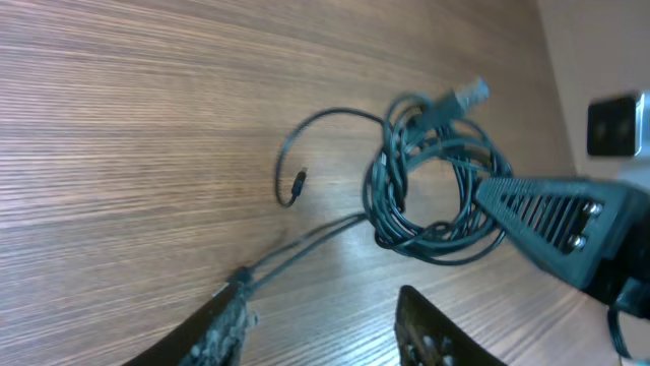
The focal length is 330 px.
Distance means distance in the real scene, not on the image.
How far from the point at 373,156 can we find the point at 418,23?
222mm

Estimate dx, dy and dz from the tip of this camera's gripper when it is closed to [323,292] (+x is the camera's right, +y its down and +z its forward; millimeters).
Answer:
(-1, 63, 199)

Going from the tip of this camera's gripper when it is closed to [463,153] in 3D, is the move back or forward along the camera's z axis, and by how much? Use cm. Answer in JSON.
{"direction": "forward", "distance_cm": 11.3}

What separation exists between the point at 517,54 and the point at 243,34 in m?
0.559

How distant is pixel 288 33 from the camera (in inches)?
12.55

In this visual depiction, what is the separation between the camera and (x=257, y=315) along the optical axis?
25.6 centimetres

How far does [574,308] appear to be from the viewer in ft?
1.930

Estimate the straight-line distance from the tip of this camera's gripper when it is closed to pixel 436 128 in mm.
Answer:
143

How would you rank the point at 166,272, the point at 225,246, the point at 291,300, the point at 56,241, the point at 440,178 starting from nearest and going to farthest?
the point at 56,241 < the point at 166,272 < the point at 225,246 < the point at 291,300 < the point at 440,178

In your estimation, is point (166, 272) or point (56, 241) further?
point (166, 272)

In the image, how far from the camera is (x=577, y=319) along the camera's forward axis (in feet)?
1.925

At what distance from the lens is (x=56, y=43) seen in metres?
0.210

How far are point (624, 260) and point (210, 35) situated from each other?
12.70 inches

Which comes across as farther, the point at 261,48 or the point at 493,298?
the point at 493,298

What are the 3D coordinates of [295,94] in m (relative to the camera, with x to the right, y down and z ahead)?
(-0.029, -0.085, 0.311)

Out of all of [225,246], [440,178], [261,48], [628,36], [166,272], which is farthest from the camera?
[628,36]

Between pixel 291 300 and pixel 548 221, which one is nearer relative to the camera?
pixel 548 221

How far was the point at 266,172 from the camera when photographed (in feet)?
0.922

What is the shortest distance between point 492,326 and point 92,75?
506 mm

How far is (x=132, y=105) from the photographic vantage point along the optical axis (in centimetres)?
23.0

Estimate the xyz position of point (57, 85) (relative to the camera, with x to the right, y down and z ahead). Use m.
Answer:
(-0.171, -0.062, 0.207)

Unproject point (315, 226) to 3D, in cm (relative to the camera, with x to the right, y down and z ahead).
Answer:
(-0.9, 3.8, 30.1)

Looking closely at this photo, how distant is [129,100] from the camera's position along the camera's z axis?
0.229 m

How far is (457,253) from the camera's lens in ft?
1.355

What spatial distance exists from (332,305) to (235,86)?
209 mm

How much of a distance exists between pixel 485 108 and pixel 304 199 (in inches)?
14.74

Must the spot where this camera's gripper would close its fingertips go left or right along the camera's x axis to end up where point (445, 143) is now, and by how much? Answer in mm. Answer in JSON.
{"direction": "right", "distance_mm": 74}
